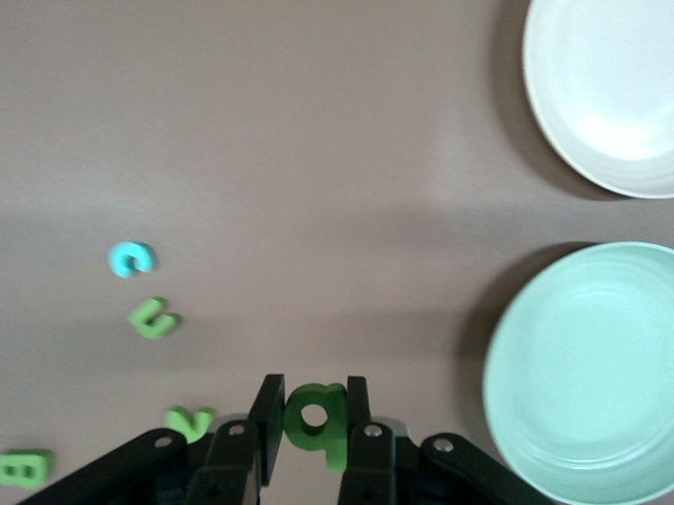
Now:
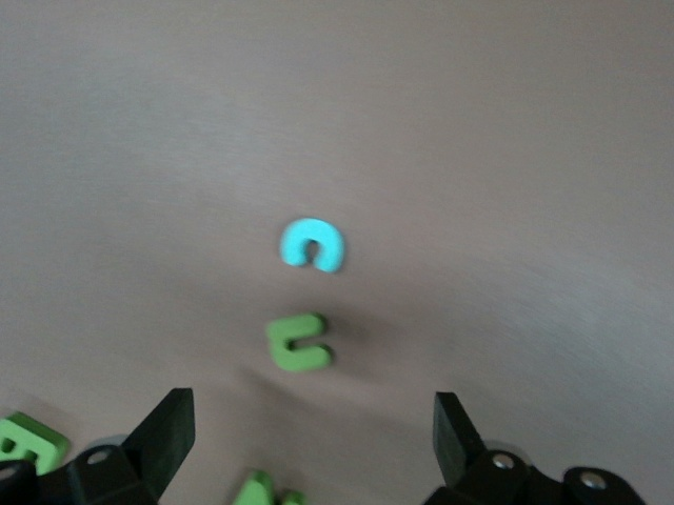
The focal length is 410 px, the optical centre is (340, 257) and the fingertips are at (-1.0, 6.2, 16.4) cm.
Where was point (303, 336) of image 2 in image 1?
[154, 314]
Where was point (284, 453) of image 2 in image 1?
[182, 386]
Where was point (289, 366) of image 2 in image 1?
[153, 335]
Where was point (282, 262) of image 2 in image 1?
[117, 276]
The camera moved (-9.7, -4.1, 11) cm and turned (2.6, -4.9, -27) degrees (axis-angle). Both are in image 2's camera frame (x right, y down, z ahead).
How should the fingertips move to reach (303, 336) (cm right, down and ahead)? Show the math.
In image 1: (154, 314)
Lens distortion: small
Corrected for the turn = (154, 314) rotated by (-2.6, 4.9, 27) degrees = (184, 250)
Shift in x = 184 - 303 = -119 px
Pixels from centre = 184 - 340 = -156 px
Depth = (focal length * move right - pixels from centre * move ahead) / shift = (410 * (-9.7) - (-156) * 11) / (-119) = (-3977 - (-1716)) / (-119) = -2261 / (-119) = 19.0 cm
Right of the camera = (x - centre x) * depth / focal length = (303 - 340) * 19.0 / 410 = -1.7 cm
Down from the camera = (y - centre y) * depth / focal length = (336 - 257) * 19.0 / 410 = 3.7 cm
Offset = (right, down, depth) - fingertips = (-1.7, 3.7, 19.0) - (-1.0, 6.2, 16.4) = (-0.7, -2.5, 2.6) cm
Between the fingers? no
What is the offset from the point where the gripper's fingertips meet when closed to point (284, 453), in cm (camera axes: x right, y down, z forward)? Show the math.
In image 1: (182, 386)
Lens distortion: small
Corrected for the turn = (182, 386) rotated by (-2.6, 4.9, 27) degrees = (174, 325)
Shift in y = 325 - 453 = -128 px
Pixels from centre = 325 - 257 = 68 px
Depth = (focal length * move down - pixels from centre * move ahead) / shift = (410 * (-4.1) - 68 * 11) / (-128) = (-1681 - 748) / (-128) = -2429 / (-128) = 19.0 cm
Right of the camera = (x - centre x) * depth / focal length = (284 - 340) * 19.0 / 410 = -2.6 cm
Down from the camera = (y - centre y) * depth / focal length = (453 - 257) * 19.0 / 410 = 9.1 cm
Offset = (right, down, depth) - fingertips = (-2.6, 9.1, 19.0) - (-1.0, 6.2, 16.4) = (-1.6, 2.9, 2.6) cm
Between the fingers? no
